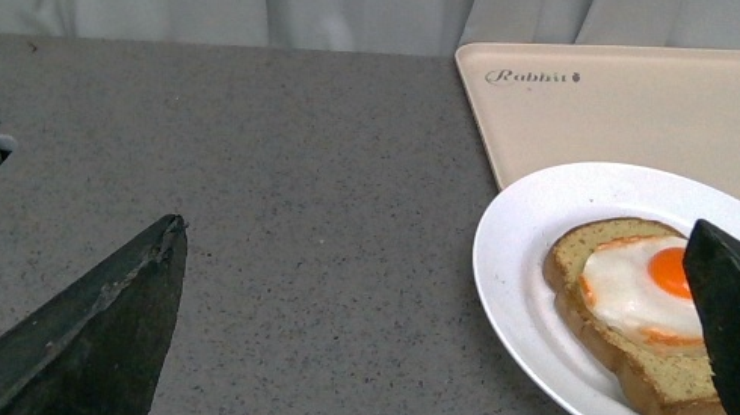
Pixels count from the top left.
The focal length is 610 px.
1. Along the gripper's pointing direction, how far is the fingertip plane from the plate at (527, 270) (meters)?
0.205
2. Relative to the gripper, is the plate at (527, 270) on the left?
no
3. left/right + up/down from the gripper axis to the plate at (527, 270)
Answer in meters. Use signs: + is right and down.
[0.086, 0.203]
